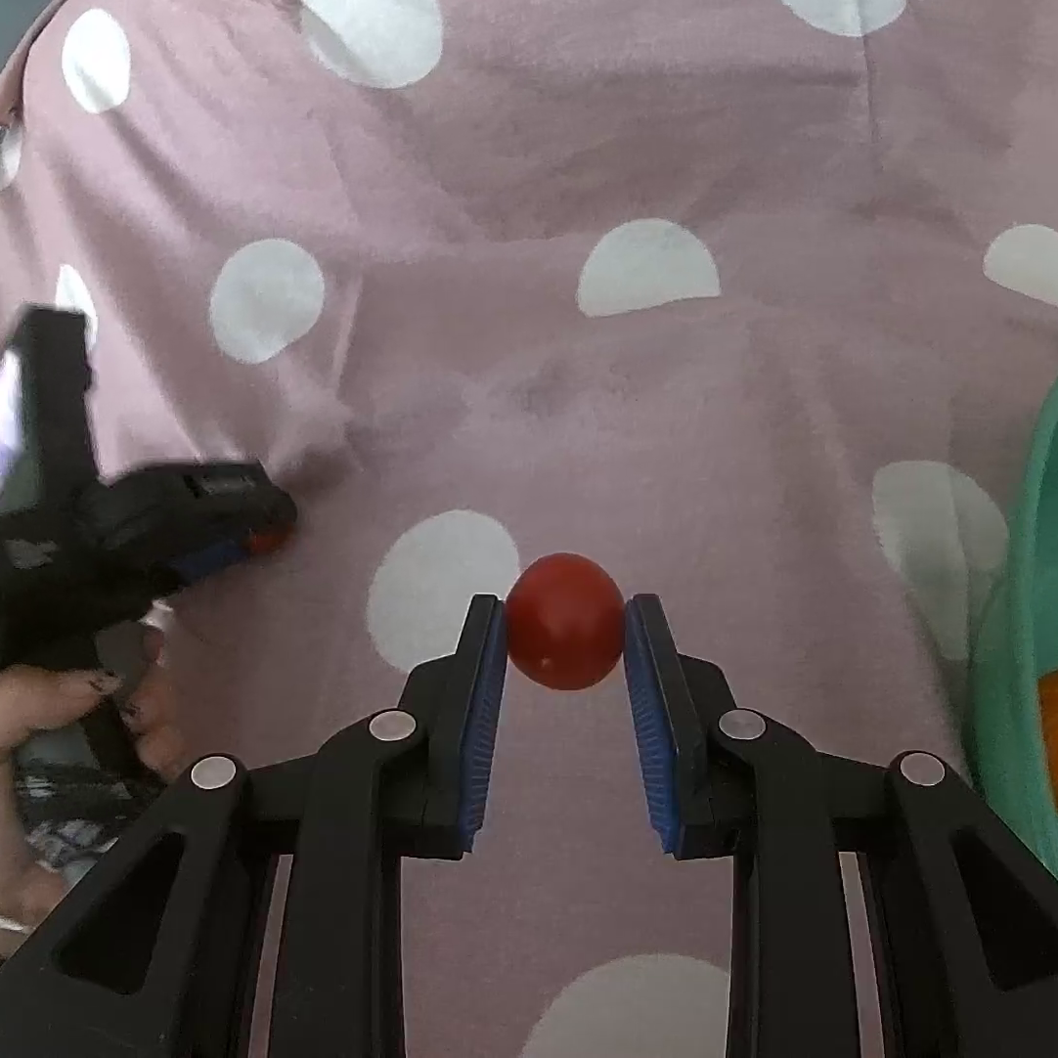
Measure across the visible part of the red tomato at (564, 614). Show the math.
Actual size ≈ 2.8 cm
Edges: (564, 553), (564, 689)
Size in the image = 689 − 553 = 136 px
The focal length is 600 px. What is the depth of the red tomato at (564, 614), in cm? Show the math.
Distance = focal length × actual size / size in the image = 600 × 2.8 / 136 = 12.4 cm
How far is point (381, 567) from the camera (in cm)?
24.4
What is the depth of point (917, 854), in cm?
5.0
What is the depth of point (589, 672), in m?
0.115
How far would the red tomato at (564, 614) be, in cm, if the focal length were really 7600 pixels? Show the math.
Distance = focal length × actual size / size in the image = 7600 × 2.8 / 136 = 156.5 cm
